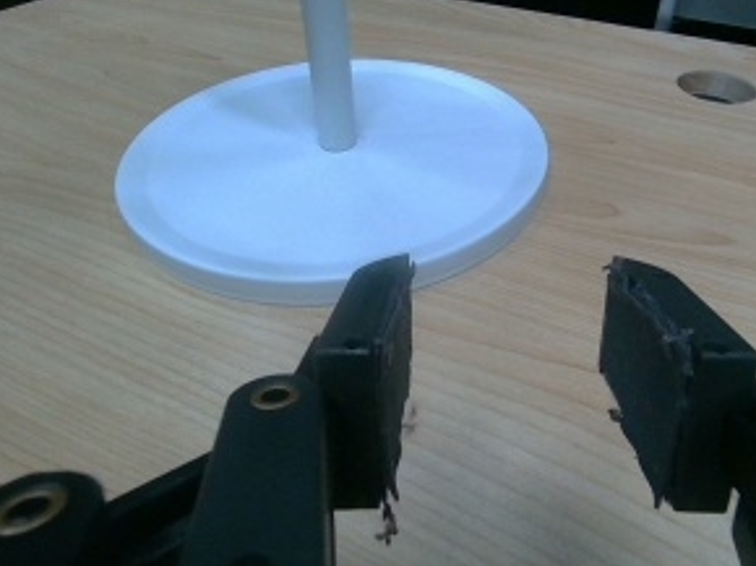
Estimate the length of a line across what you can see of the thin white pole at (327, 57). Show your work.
True size ≈ 1.9 cm
Opposite edges: (308, 60), (350, 55)
Size in the image = √((350 - 308)² + (60 - 55)²) = 42 px
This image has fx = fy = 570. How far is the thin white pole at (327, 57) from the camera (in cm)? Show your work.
Depth = focal length · true size / size in the image = 570 · 1.9 / 42 = 25.8 cm
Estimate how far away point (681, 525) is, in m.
0.16
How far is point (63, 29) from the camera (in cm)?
43.7
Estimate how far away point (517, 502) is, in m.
0.16
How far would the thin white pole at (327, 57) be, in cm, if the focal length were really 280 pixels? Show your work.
Depth = focal length · true size / size in the image = 280 · 1.9 / 42 = 12.7 cm
